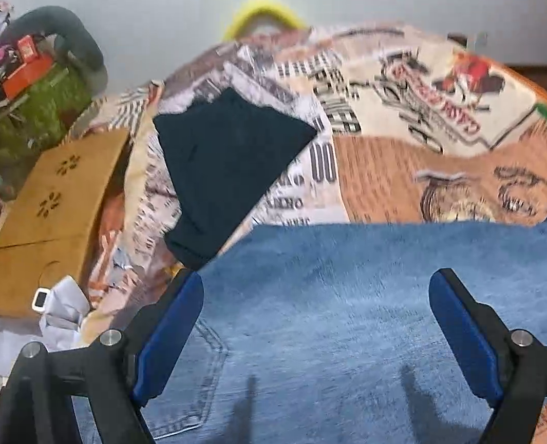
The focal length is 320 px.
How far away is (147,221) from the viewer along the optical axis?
1.541ft

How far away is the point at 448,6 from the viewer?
3.982ft

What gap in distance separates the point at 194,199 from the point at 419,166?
32.4 cm

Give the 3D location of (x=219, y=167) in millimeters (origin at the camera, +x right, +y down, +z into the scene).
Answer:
(-87, -86, 494)

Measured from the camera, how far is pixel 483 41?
1.357 metres

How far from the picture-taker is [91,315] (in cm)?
36.4

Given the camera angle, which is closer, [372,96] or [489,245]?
[489,245]

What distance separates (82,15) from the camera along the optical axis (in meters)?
1.117

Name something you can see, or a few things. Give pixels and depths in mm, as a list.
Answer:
- jeans [340, 320]: 221 mm
- bed [417, 103]: 511 mm

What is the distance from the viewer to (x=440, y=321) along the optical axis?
0.094 metres

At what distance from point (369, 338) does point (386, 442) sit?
0.078m

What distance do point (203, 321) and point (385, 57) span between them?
644 millimetres

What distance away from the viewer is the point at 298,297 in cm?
24.8

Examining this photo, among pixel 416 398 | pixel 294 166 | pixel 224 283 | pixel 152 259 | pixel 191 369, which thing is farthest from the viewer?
pixel 152 259

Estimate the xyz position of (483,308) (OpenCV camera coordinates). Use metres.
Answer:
(0.061, 0.028, 0.076)

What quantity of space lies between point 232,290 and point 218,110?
411 millimetres

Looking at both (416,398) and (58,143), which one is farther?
(58,143)

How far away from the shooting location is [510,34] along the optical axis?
1.292 m
